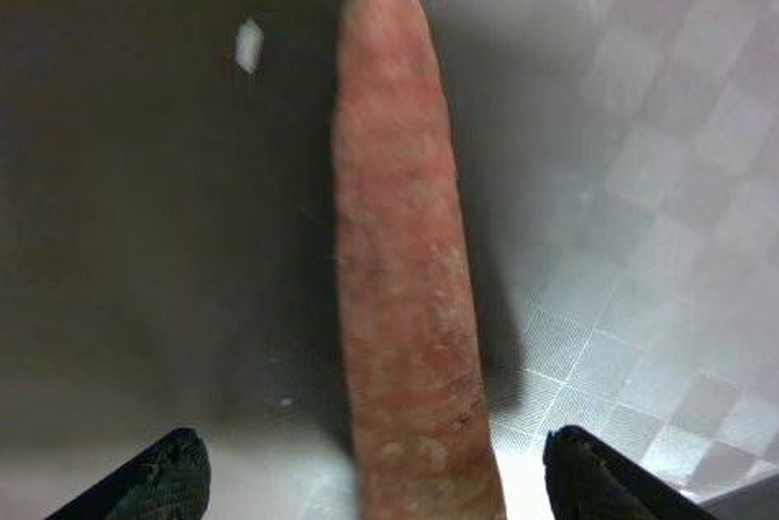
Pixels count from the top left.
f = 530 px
1. teleop check: sideways distance from claw to the carrot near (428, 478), in cm? No need to be exact.
Right: 1 cm
